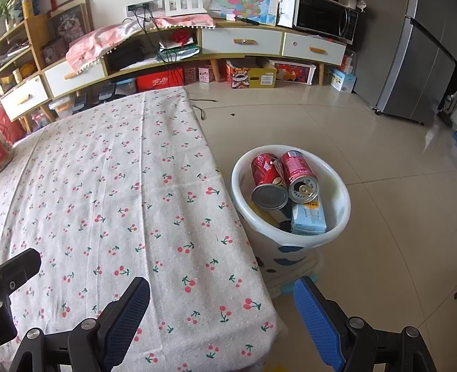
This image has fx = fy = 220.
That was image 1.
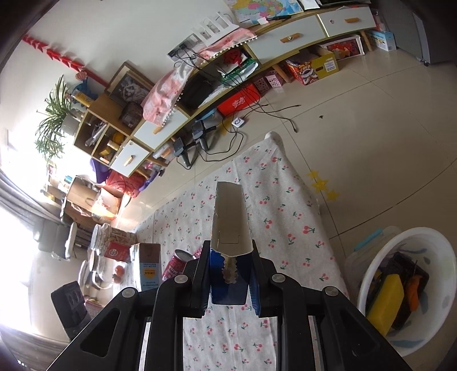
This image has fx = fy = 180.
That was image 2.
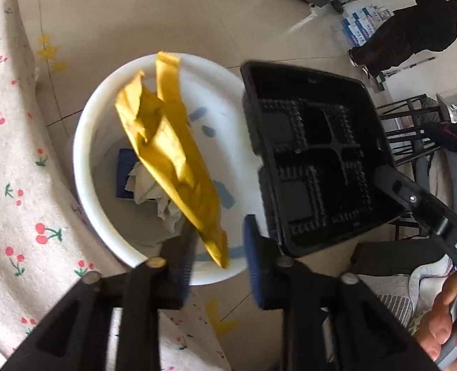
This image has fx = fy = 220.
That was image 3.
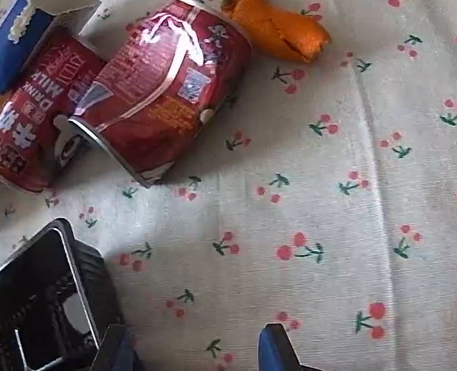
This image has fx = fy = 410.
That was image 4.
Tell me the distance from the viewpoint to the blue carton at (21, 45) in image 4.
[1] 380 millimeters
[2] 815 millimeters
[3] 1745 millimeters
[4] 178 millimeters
4

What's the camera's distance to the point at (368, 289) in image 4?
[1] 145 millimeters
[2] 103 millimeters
1

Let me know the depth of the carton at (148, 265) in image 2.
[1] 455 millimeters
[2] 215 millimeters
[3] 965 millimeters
2

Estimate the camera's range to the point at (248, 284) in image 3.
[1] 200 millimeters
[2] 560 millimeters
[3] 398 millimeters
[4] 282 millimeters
2

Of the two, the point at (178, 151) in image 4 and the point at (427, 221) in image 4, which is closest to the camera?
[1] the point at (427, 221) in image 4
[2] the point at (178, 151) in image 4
1

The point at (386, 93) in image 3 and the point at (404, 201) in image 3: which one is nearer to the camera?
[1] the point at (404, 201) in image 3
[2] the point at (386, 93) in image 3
1

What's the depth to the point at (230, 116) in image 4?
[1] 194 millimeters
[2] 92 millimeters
1

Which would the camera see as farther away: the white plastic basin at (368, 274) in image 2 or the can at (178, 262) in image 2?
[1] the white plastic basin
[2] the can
2

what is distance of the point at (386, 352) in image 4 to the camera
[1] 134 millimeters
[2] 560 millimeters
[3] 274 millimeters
1

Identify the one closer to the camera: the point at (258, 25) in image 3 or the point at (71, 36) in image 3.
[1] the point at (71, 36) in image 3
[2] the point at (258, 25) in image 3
1

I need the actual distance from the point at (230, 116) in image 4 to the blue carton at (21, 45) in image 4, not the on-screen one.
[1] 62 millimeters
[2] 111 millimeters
2

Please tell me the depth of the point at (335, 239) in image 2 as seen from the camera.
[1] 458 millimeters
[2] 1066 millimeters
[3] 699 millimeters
1

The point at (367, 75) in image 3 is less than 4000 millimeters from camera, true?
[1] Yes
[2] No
1

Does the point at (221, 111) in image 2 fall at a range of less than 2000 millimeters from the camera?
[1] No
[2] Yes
2

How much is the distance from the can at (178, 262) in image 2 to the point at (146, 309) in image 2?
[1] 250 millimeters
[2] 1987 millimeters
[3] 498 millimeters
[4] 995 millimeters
1

